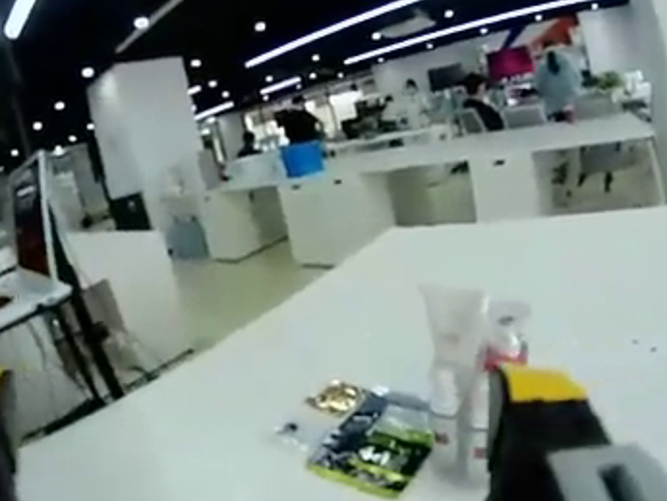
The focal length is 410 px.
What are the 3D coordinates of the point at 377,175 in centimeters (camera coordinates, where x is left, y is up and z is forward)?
(-33.5, 54.5, 294.6)

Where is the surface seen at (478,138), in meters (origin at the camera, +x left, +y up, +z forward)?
(-1.239, 0.880, 3.143)

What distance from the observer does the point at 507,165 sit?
7.074 ft

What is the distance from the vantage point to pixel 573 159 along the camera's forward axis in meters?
2.783

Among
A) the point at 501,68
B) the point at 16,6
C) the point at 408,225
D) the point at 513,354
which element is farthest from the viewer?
the point at 501,68

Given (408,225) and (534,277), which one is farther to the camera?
(408,225)

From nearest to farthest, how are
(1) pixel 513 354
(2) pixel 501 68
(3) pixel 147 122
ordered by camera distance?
(1) pixel 513 354, (3) pixel 147 122, (2) pixel 501 68

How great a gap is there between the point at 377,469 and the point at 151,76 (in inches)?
181.73

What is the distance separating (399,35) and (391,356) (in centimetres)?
545.5

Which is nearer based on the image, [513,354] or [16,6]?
[513,354]

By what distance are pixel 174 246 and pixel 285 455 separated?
4.088 m

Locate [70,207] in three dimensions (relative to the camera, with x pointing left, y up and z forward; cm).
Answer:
(328.2, 46.4, 430.9)

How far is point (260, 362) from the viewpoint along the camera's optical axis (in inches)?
25.46

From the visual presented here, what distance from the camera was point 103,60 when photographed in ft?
12.567

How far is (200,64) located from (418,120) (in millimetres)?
2938

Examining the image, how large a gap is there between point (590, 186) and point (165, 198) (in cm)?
412.7

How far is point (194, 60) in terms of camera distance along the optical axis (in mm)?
4640

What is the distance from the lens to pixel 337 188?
2.907m

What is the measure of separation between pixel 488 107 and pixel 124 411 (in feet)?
13.472

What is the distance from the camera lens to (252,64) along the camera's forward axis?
4825 mm

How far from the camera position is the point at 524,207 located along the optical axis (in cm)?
218.2

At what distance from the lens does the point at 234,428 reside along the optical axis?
486 mm

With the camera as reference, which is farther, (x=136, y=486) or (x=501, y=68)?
(x=501, y=68)
